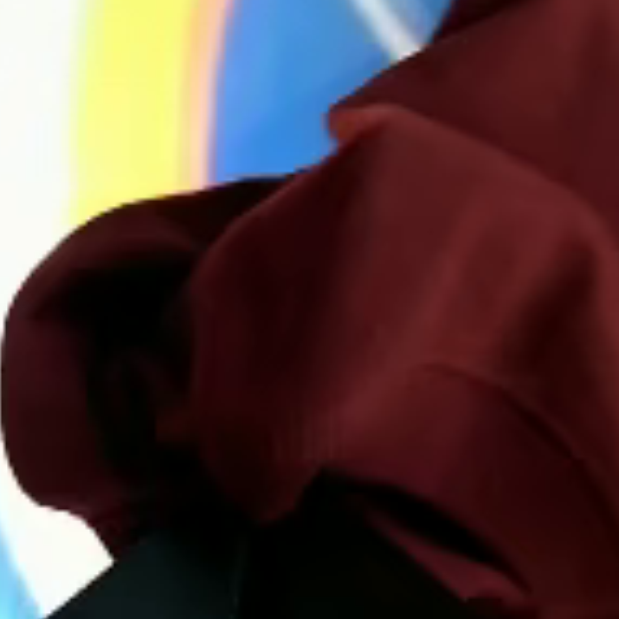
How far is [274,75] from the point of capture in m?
0.226

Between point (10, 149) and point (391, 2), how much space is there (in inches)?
3.91

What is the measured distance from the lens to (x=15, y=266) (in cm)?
19.2

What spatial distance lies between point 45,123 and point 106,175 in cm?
1.5

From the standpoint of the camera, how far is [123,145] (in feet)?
0.675

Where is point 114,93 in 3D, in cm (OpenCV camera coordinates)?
(-3.8, -4.3, 20.5)

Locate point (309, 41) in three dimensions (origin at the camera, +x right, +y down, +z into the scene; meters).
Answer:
(0.000, -0.059, 0.231)

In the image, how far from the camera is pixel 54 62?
199mm

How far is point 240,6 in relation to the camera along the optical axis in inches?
8.73

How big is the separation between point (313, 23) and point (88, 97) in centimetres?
5.7

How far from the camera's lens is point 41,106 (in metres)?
0.197

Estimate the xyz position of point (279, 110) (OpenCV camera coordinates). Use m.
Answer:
(-0.007, -0.043, 0.226)

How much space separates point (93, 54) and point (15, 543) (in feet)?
0.312

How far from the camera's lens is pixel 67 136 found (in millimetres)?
199

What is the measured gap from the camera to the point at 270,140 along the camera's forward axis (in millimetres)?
224

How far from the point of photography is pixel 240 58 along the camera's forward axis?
0.725 feet
